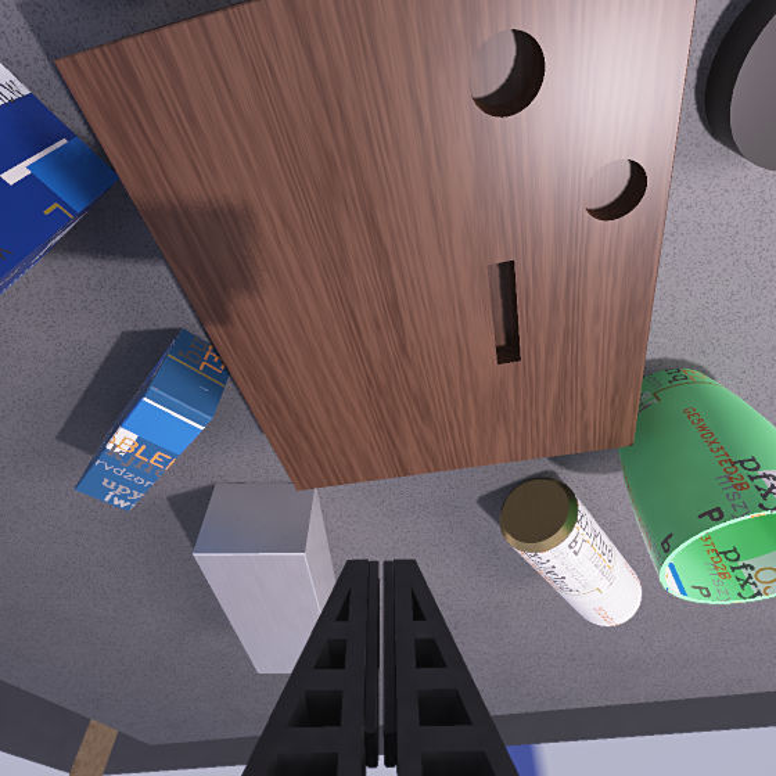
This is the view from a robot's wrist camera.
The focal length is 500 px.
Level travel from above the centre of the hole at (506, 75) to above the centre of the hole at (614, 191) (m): 0.051
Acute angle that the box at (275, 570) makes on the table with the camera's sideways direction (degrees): 88
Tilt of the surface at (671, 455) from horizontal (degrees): 86
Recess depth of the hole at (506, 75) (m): 0.015
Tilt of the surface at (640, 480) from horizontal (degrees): 86
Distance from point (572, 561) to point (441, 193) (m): 0.248
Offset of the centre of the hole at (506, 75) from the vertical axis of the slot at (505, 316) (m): 0.081
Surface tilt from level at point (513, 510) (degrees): 90
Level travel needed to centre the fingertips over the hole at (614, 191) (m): 0.087
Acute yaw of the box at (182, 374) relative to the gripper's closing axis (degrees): 49
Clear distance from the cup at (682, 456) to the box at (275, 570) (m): 0.186
